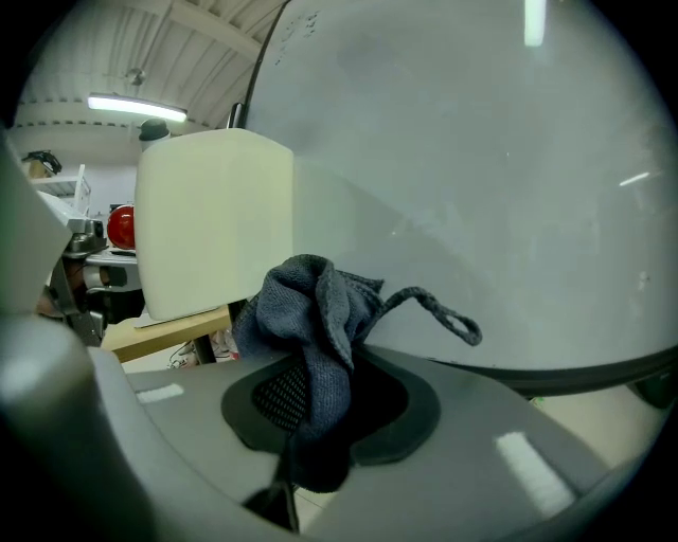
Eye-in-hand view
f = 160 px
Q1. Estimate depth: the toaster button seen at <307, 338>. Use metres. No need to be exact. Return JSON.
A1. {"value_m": null}

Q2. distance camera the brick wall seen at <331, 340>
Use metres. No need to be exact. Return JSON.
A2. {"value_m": null}

Q3. I need the actual distance from the spot at pixel <315, 372> to the spot at pixel <301, 272>, not the on-screen one. Use metres. No need to be exact. Return JSON.
A3. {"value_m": 0.06}

